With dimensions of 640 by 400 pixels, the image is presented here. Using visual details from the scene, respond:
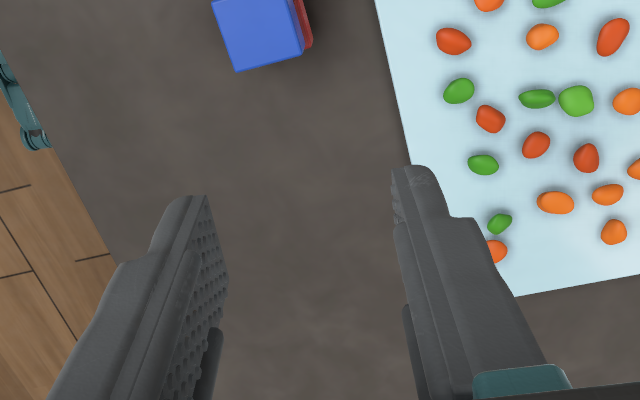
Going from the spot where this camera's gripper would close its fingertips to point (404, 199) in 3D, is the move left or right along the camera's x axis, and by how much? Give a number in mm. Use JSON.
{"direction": "right", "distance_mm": 23}

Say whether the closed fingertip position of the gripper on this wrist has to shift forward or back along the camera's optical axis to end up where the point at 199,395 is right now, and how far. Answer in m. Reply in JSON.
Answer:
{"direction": "back", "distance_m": 0.037}

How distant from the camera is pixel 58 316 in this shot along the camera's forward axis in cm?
152.3

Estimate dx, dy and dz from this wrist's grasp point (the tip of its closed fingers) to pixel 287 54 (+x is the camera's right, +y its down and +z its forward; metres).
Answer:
(-0.016, -0.095, 0.189)

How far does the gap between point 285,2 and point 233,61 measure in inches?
1.88

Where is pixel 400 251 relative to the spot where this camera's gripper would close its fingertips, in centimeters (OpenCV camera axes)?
(2.0, 0.3, -4.0)

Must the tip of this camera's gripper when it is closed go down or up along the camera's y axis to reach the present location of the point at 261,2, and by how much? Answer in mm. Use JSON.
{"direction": "up", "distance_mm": 121}

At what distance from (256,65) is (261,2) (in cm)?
3.7

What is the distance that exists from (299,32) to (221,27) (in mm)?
47

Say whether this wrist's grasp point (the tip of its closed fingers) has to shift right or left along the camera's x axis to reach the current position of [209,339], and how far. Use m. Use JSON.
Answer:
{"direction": "left", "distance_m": 0.022}

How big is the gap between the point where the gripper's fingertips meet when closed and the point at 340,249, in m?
0.33

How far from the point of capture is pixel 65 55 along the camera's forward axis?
413 millimetres

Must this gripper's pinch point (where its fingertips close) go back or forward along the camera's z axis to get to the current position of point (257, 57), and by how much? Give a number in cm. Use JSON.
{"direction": "forward", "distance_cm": 19.1}

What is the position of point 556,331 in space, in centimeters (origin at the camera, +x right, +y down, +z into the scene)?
(21.3, 11.8, 51.2)

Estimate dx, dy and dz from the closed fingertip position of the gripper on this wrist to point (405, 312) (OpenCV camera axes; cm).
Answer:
(2.3, 1.9, -2.3)

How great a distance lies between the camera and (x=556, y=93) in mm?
400

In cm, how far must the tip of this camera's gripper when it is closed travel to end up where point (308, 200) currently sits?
30.7

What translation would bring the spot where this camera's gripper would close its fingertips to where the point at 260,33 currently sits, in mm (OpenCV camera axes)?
(-32, -106, 184)

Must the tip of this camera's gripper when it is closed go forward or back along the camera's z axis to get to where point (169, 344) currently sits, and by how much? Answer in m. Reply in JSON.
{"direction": "back", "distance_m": 0.054}

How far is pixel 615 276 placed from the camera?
0.47m
